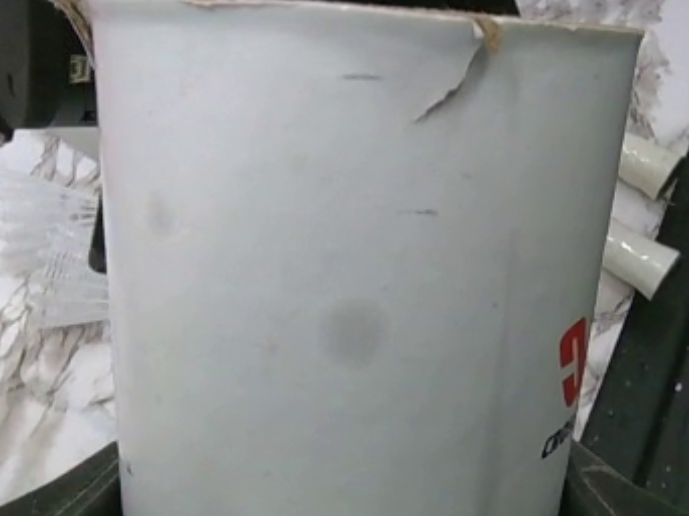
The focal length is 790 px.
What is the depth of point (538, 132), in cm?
7.6
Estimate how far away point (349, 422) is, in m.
0.080
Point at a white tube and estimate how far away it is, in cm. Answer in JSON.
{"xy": [639, 259], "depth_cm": 43.7}
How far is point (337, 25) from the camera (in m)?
0.068
